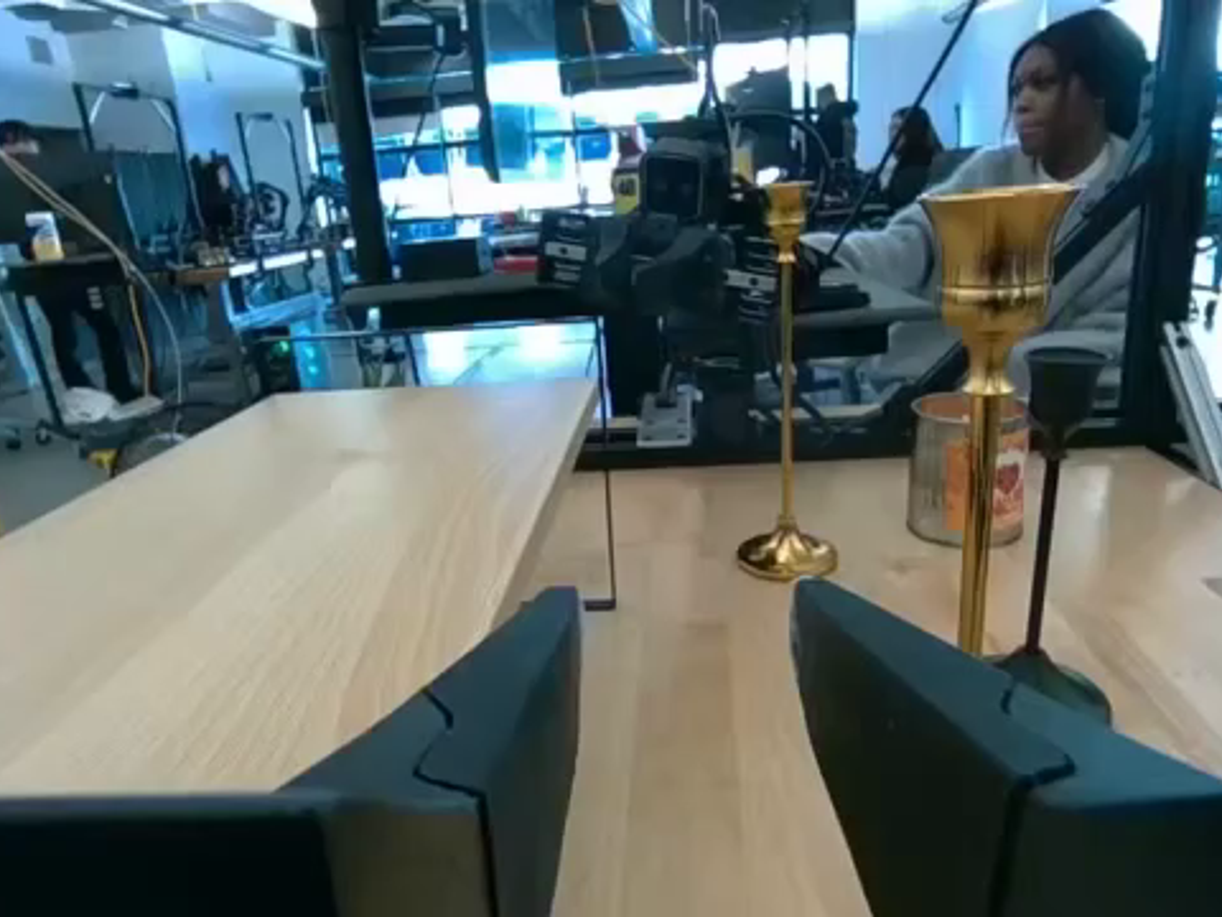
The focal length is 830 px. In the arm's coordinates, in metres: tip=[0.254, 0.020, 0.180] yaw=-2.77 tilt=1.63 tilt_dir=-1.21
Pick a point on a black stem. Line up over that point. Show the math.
Black stem: at (1050, 472)
Going straight down, the gripper lands at: (696, 881)
Offset right in the image ≈ 0.175 m
Offset up in the image ≈ 0.234 m
Image right, in the arm's axes = (cos(yaw), sin(yaw)) = (cos(-2.77), sin(-2.77)) = (-0.932, -0.363)
Image up, in the arm's axes = (-sin(yaw), cos(yaw)) = (0.363, -0.932)
Move = offset right * image right + offset up * image up = 0.175 * (-0.932, -0.363) + 0.234 * (0.363, -0.932) = (-0.078, -0.282) m
Goal = tip + move = (0.254, 0.020) + (-0.078, -0.282) = (0.176, -0.262) m
Distance to move = sqrt((-0.078)^2 + (-0.282)^2) = 0.293 m
Lined up already (within 0.02 m)? 0.293 >= 0.02, so no
